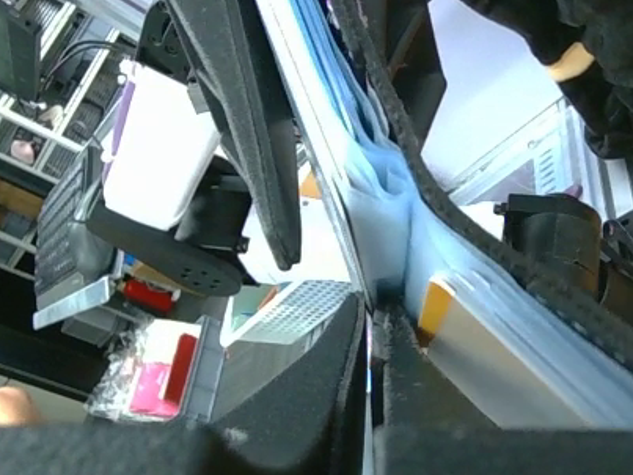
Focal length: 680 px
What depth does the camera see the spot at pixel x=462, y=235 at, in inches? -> The spot at pixel x=462, y=235 sits about 4.7 in away.
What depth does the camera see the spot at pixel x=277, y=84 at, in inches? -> The spot at pixel x=277, y=84 sits about 6.4 in away.
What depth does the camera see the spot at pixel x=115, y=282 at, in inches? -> The spot at pixel x=115, y=282 sits about 24.3 in away.
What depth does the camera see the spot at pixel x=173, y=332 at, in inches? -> The spot at pixel x=173, y=332 sits about 152.1 in away.
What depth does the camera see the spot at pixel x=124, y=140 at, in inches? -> The spot at pixel x=124, y=140 sits about 17.1 in away.
